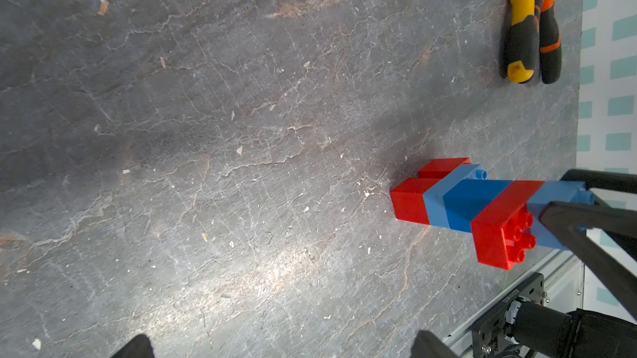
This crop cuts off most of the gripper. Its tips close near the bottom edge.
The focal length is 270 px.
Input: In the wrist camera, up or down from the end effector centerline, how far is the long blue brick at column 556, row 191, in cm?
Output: 1 centimeter up
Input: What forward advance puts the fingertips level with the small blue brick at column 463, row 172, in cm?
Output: 18 centimeters
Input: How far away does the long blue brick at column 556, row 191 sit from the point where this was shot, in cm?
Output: 18 centimeters
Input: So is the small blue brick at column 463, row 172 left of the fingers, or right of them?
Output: right
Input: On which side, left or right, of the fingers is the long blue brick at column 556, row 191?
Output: right
